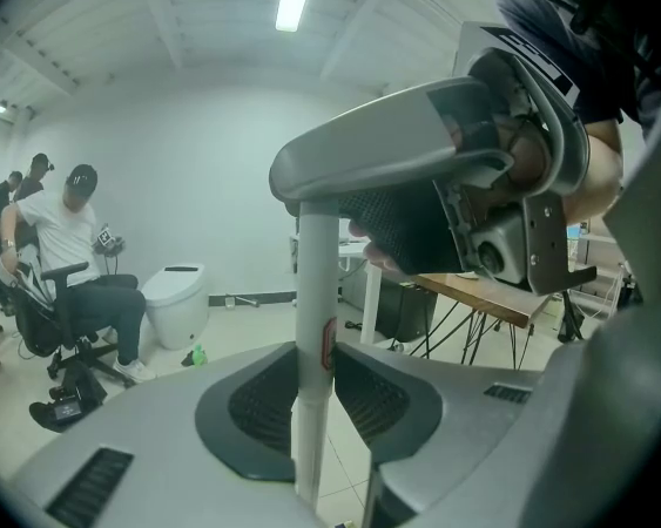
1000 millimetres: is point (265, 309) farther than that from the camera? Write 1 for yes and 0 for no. 1
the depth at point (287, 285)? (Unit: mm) 1894
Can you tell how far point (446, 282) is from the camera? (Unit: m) 0.452
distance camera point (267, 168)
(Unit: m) 1.550
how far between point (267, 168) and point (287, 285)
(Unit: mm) 1264
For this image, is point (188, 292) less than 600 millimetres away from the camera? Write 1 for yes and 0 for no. 0
